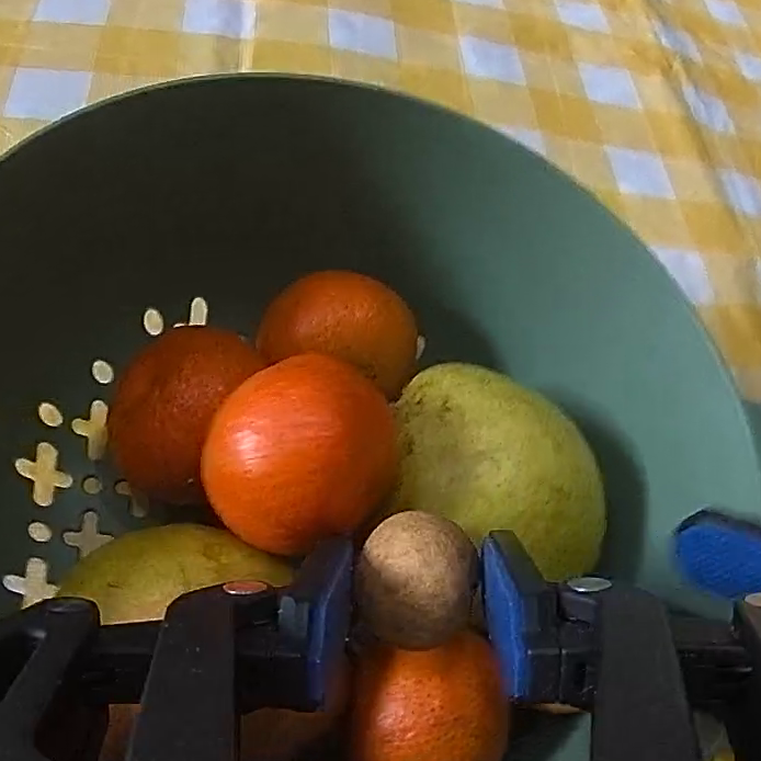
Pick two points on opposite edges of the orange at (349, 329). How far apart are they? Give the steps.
Actual size ≈ 4.1 cm
Edges: (269, 304), (416, 350)
Size in the image = √((416 − 269)² + (350 − 304)²) = 154 px
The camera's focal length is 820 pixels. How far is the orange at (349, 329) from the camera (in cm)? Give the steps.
Distance from the camera = focal length × actual size ÷ size in the image = 820 × 4.1 ÷ 154 = 21.8 cm
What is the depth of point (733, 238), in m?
0.346
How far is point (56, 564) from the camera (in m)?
0.196
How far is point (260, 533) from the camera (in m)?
0.161
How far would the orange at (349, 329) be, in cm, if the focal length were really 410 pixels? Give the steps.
Distance from the camera = focal length × actual size ÷ size in the image = 410 × 4.1 ÷ 154 = 10.9 cm
